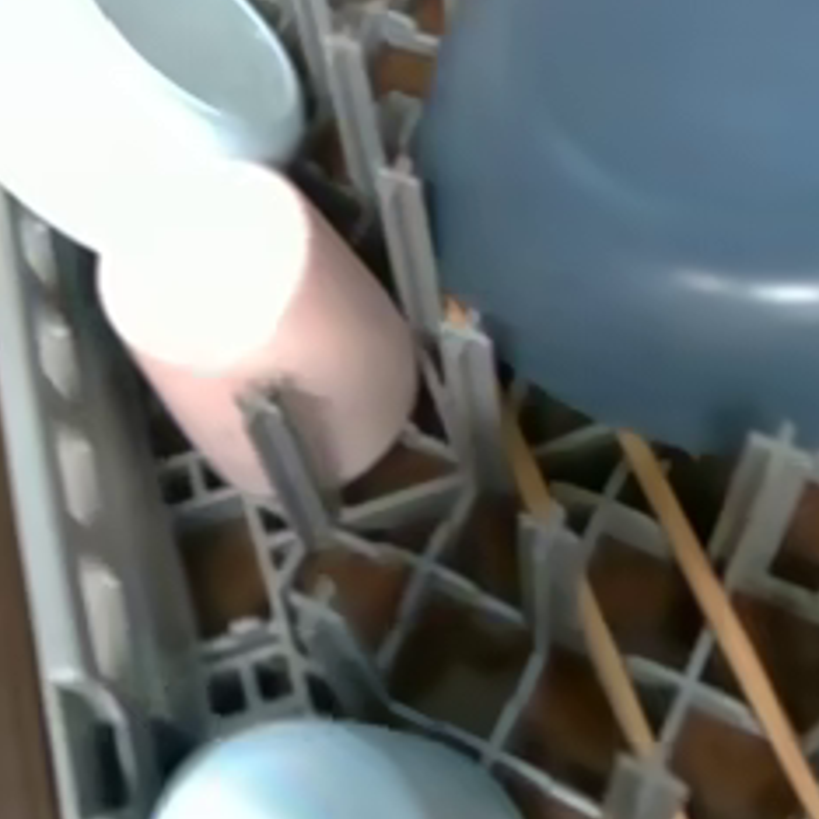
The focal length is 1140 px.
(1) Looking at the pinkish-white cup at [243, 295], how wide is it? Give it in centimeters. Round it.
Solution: About 6 cm
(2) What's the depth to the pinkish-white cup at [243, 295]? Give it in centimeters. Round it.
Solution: About 28 cm
